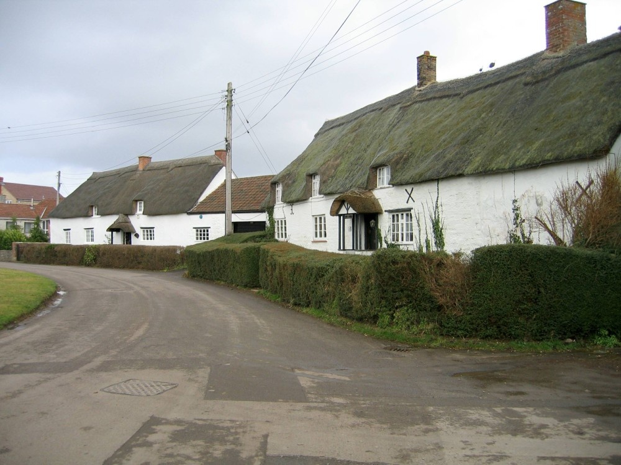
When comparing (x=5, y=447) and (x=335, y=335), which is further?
(x=335, y=335)

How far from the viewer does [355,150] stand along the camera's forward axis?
2441cm

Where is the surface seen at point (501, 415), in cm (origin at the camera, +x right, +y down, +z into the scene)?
(230, 221, 640)

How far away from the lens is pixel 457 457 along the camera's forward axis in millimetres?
5129

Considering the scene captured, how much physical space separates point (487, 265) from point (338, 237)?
13.3 meters

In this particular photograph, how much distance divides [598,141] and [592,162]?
0.54 m

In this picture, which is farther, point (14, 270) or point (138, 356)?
point (14, 270)

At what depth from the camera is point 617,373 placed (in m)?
8.27

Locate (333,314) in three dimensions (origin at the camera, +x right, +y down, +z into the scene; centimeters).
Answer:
(60, 217, 1399)

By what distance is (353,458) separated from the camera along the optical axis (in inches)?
198

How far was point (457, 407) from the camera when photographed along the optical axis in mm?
6758

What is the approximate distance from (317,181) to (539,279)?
54.6ft

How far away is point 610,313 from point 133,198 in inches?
1471

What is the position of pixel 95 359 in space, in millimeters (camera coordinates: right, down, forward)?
(-3758, 2224, 9297)

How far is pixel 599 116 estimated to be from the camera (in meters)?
13.2

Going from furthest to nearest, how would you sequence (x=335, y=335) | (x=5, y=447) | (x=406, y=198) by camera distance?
(x=406, y=198) > (x=335, y=335) > (x=5, y=447)

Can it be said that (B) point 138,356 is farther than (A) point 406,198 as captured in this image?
No

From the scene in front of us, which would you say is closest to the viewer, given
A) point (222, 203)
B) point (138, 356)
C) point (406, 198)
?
point (138, 356)

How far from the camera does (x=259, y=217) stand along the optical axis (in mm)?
35062

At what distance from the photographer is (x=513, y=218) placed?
14.9 m

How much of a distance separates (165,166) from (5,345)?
3649 cm

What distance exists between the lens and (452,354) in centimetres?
998

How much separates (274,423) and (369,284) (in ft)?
21.9
